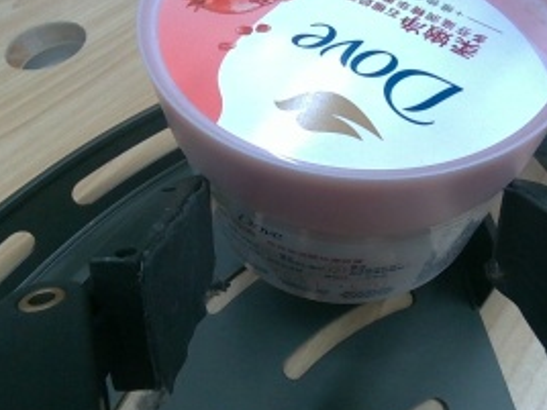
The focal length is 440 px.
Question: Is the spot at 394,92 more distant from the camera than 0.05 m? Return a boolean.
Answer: True

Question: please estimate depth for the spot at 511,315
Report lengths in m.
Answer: 0.161 m.

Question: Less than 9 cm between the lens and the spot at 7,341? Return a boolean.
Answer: True

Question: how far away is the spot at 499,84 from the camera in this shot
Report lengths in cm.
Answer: 6.9 cm.

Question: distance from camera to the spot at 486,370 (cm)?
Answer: 15.0 cm.

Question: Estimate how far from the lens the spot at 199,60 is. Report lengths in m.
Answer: 0.074 m.

